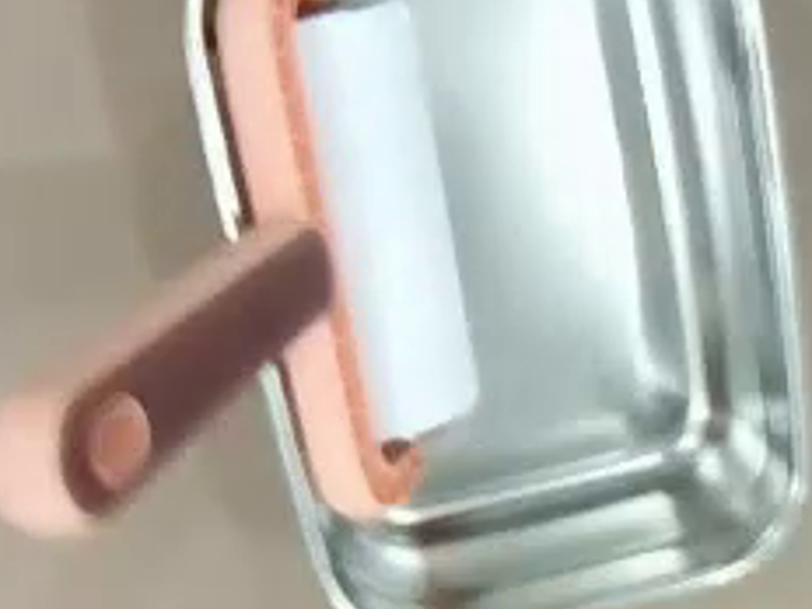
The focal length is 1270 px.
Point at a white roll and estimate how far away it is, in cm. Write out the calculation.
Location: (390, 239)
Opposite edges: (350, 10), (426, 430)
Size in pixels = sqrt((426 - 350)**2 + (430 - 10)**2) = 427 px
Real size ~ 10.0 cm
Depth = focal length * real size / size in pixels = 1270 * 10.0 / 427 = 29.7 cm
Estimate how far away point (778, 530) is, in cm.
31.2
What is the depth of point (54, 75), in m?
0.311
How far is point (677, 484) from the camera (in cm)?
34.6
